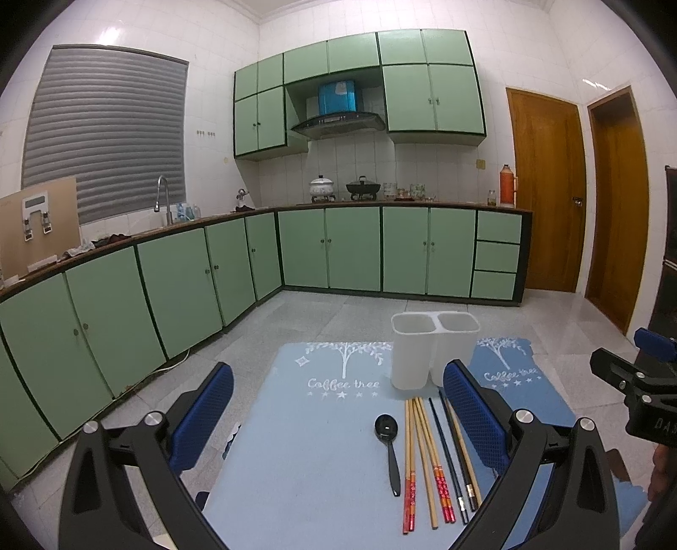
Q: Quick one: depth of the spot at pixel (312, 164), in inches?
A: 98.0 inches
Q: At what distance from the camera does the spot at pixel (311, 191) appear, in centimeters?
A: 224.6 centimeters
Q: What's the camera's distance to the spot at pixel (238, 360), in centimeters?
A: 138.6 centimeters
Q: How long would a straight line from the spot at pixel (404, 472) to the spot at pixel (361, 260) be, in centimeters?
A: 190.5 centimeters
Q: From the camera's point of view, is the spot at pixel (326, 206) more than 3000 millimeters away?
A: nope
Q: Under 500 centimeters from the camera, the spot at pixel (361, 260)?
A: yep
